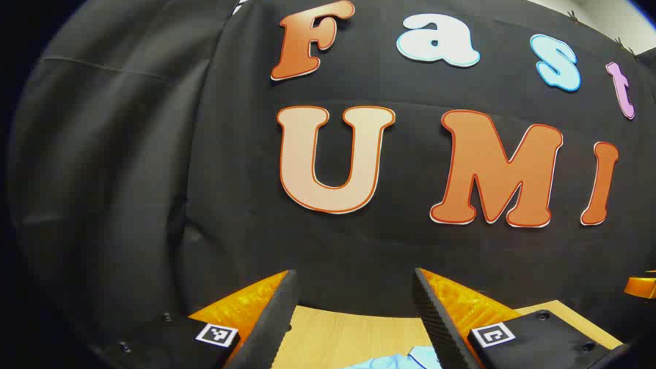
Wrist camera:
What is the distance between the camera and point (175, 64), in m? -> 0.519 metres
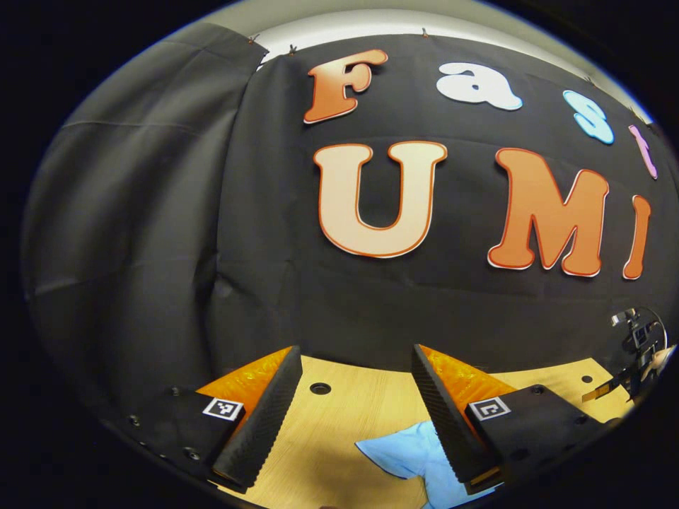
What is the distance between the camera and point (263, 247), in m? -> 0.622 metres
